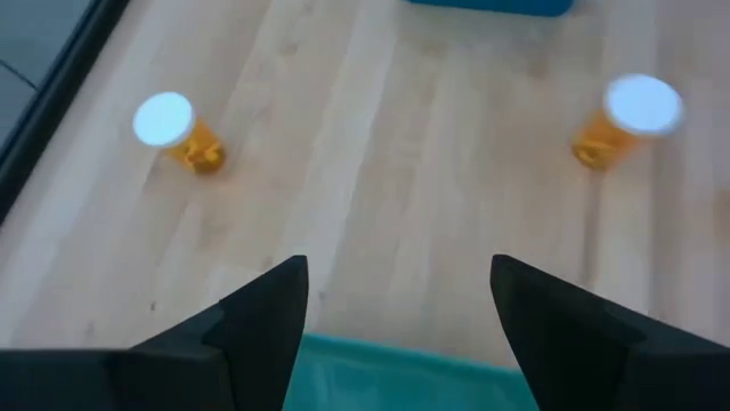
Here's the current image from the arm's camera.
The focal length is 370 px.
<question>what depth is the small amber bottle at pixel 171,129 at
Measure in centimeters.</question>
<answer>26.7</answer>
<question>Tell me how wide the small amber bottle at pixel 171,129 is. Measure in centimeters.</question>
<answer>4.0</answer>
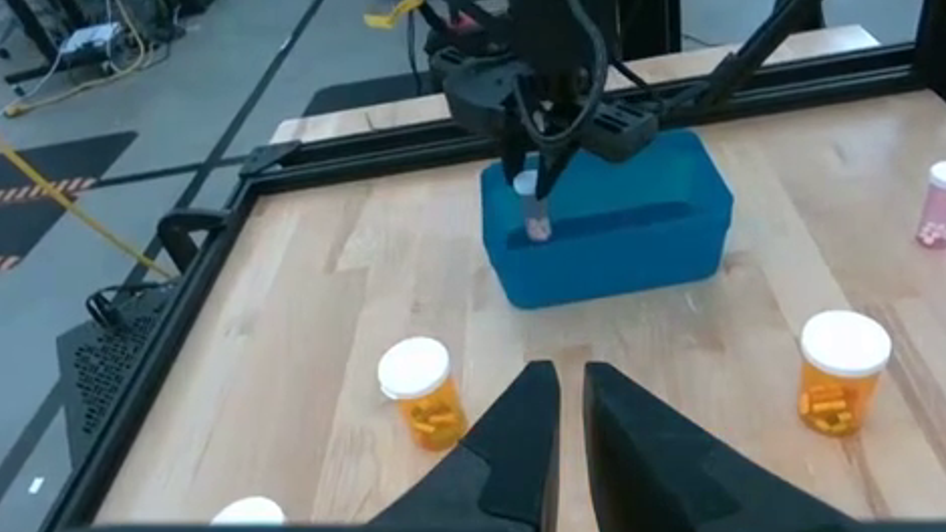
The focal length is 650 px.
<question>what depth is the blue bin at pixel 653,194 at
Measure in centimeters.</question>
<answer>57.3</answer>
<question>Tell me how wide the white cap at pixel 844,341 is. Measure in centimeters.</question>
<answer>4.5</answer>
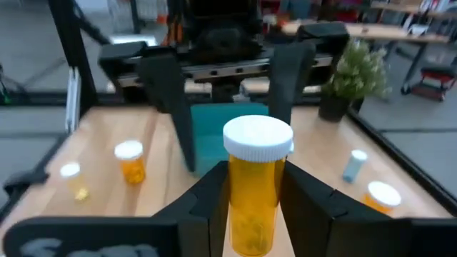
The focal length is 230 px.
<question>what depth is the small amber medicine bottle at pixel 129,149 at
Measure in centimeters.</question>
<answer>39.0</answer>
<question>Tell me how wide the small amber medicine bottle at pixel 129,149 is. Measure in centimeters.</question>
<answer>3.6</answer>
